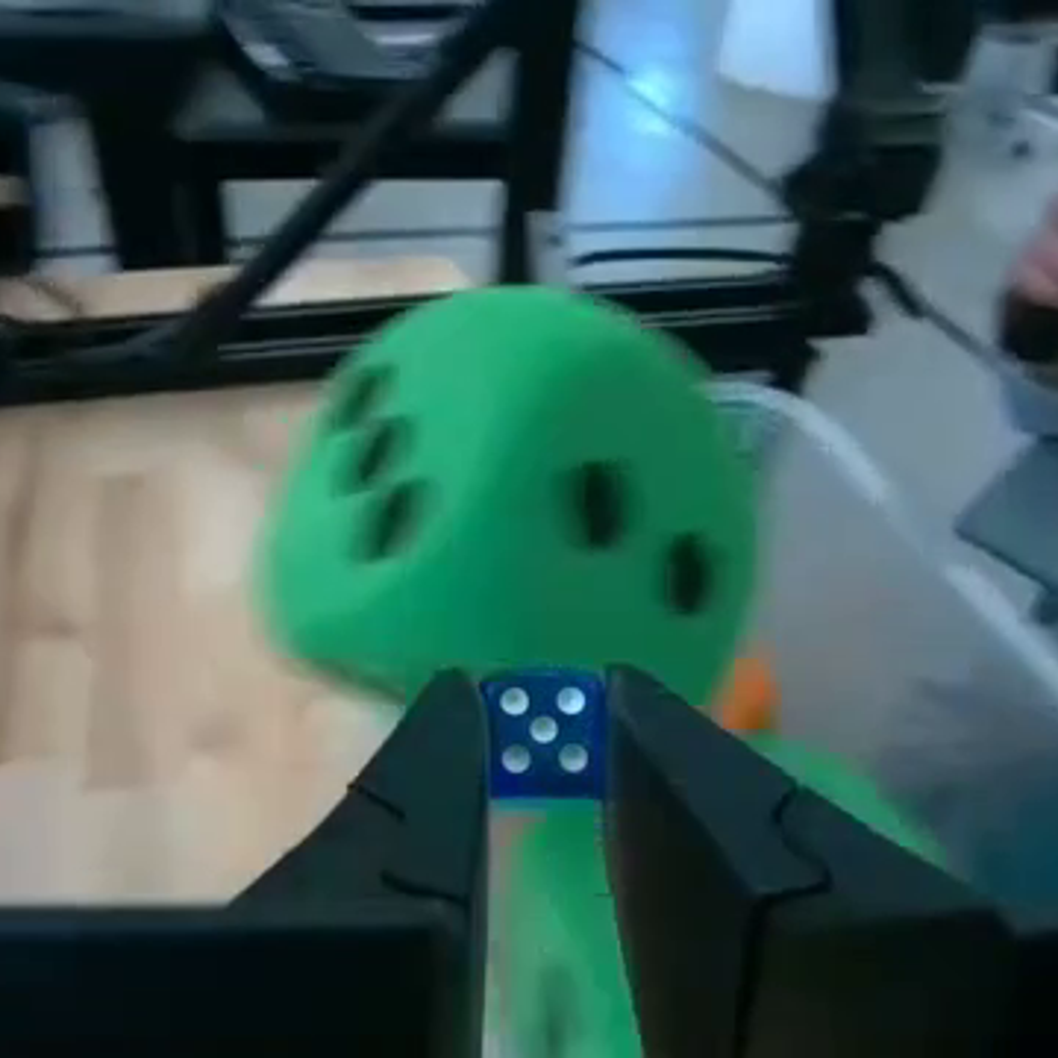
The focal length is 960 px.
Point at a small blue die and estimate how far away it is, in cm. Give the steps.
Pixel: (548, 703)
Edge pixels: (545, 668), (545, 797)
Span in the image = 797 − 668 = 129 px
Real span ≈ 1.4 cm
Distance = focal length × real span ÷ span in the image = 960 × 1.4 ÷ 129 = 10.4 cm
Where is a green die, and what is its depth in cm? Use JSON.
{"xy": [515, 515], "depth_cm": 15.9}
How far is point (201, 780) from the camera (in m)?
0.388
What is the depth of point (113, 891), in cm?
34.9
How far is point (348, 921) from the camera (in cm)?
3.5
